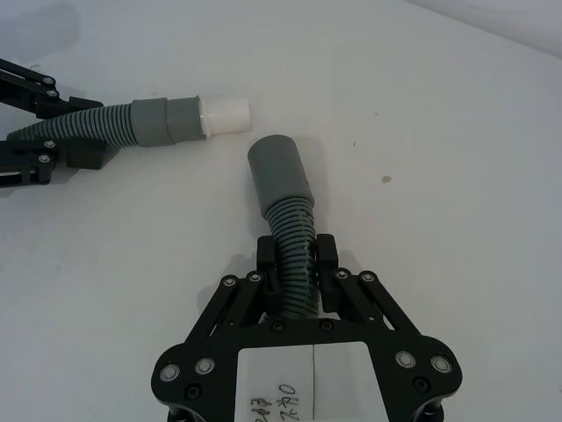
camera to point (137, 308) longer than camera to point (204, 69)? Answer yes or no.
no

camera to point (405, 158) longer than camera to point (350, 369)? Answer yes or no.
yes

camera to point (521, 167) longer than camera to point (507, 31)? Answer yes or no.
no

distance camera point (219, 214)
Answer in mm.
I'd estimate 168 mm.

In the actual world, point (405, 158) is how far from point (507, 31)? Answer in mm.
Around 119 mm.

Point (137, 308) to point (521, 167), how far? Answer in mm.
Straight line: 198 mm.

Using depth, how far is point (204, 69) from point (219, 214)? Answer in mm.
Somewhere around 97 mm.

